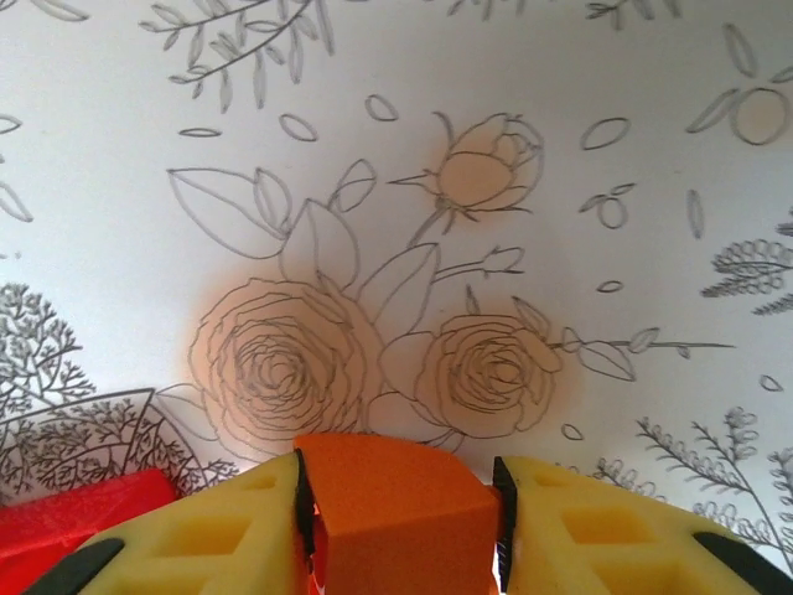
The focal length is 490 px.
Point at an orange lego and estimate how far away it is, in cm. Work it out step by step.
Position in the image: (409, 517)
Edges: (320, 514), (498, 514)
Apparent span = 498 − 320 = 178 px
Real span ≈ 3.0 cm
Distance from the camera = focal length × real span / apparent span = 490 × 3.0 / 178 = 8.3 cm
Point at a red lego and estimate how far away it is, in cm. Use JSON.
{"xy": [42, 529], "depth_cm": 9.2}
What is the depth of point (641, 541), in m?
0.067
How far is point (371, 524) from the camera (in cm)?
7.5
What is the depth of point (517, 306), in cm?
9.2
